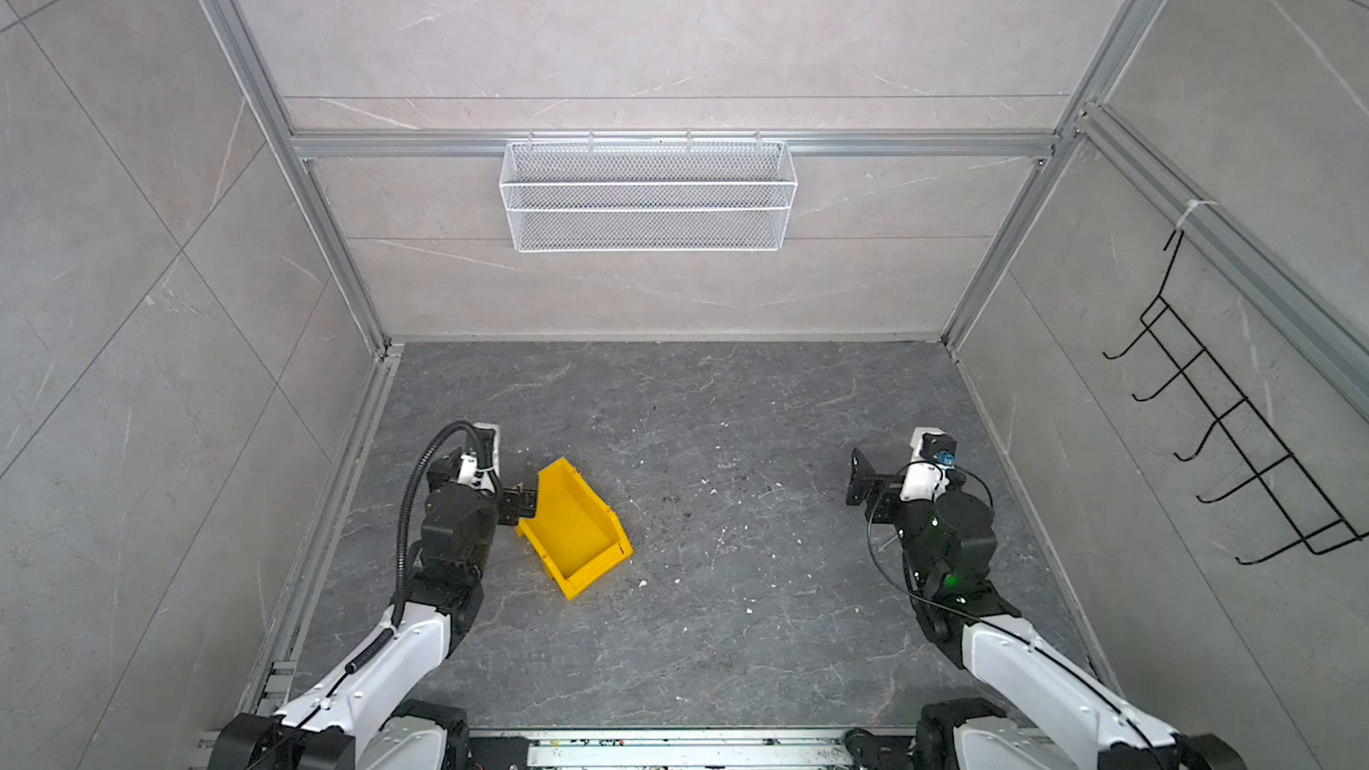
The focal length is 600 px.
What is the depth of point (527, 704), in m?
0.803
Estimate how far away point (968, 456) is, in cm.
105.8
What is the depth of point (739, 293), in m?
1.193
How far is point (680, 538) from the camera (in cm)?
95.6
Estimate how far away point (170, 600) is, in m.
0.731
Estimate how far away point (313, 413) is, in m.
1.025
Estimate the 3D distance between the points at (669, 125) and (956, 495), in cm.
66.2
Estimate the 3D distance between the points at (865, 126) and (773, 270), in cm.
29.8
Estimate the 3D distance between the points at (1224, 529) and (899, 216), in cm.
62.8
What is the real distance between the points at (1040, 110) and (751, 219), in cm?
45.6
